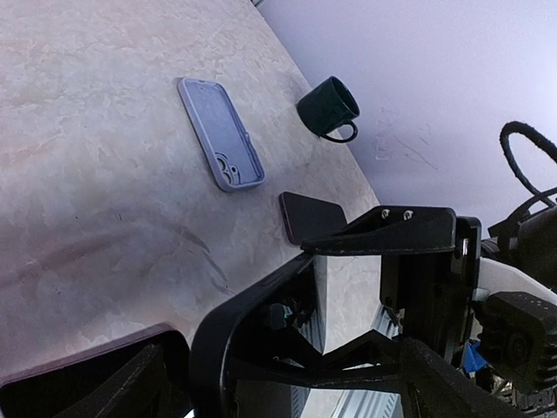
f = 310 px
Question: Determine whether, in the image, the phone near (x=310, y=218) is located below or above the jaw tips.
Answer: above

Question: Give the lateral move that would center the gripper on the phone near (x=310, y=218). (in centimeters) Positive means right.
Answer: +4.2

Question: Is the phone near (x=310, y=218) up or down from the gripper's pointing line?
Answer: down

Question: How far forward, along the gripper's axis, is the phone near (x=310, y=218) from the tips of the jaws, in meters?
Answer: 0.307

